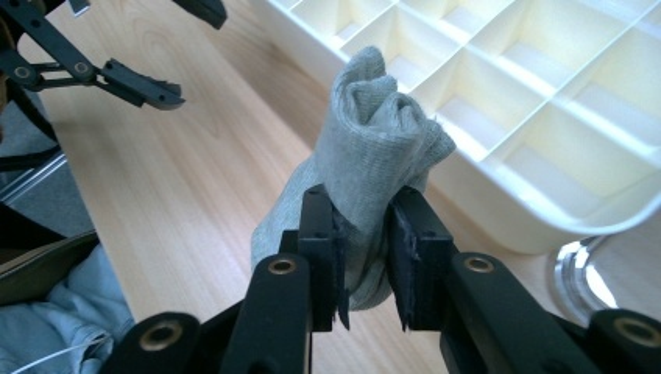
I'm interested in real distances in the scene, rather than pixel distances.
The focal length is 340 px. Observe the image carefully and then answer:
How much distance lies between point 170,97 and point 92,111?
209 mm

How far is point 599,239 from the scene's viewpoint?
18.7 centimetres

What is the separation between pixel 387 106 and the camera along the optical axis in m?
0.083

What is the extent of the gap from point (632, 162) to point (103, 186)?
14.35 inches

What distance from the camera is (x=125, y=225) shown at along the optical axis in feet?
0.885

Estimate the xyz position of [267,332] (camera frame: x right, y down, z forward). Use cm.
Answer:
(-0.9, 2.2, 5.2)

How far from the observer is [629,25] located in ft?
0.600

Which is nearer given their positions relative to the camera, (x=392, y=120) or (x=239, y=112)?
(x=392, y=120)

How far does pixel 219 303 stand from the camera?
8.92 inches

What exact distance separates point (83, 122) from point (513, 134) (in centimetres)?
36.9

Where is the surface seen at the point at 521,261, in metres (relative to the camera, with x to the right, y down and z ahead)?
(0.111, 0.042, 0.194)

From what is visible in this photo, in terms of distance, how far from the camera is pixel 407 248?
0.076 m

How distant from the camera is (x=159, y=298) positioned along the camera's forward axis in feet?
0.783

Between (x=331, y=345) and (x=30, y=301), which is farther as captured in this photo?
(x=30, y=301)

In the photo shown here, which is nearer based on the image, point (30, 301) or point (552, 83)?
point (552, 83)

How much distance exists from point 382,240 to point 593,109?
0.671ft

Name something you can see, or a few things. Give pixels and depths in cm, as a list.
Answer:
- tray (546, 226): 13.2 cm
- rolled grey sock (367, 170): 8.1 cm

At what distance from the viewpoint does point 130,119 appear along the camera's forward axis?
31.3cm
